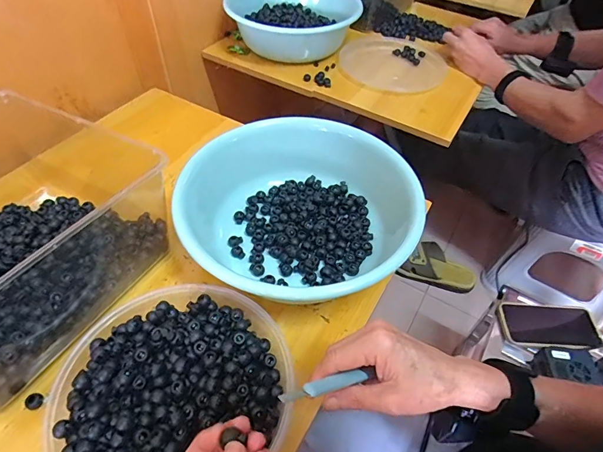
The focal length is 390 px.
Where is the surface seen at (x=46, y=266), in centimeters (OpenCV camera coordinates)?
(-30.4, 4.9, 46.8)

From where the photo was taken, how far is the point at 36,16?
58.9cm

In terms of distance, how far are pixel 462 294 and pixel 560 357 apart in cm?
45.9

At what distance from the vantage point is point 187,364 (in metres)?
0.393

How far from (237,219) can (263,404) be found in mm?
257

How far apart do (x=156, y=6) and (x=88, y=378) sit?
677 mm

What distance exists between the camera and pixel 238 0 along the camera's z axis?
913 millimetres

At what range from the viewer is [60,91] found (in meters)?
0.660

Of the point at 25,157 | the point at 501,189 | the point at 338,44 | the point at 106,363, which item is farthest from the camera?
the point at 501,189

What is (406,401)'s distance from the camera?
0.293m

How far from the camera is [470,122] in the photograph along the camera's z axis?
1016 millimetres

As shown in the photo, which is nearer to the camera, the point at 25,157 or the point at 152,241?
the point at 152,241

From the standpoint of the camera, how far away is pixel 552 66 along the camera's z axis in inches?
35.46

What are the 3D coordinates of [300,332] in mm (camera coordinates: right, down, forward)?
(-1, 126, 460)

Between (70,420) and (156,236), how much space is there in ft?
0.705

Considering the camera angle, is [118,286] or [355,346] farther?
[118,286]

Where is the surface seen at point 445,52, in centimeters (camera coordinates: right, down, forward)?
(32.3, -38.9, 86.8)

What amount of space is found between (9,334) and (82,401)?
0.109m

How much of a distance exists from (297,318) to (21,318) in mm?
293

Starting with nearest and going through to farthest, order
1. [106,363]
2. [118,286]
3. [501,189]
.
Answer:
[106,363]
[118,286]
[501,189]

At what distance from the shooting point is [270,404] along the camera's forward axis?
1.311 feet

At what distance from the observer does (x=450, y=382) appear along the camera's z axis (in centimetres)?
29.9

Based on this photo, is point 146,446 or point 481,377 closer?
point 481,377
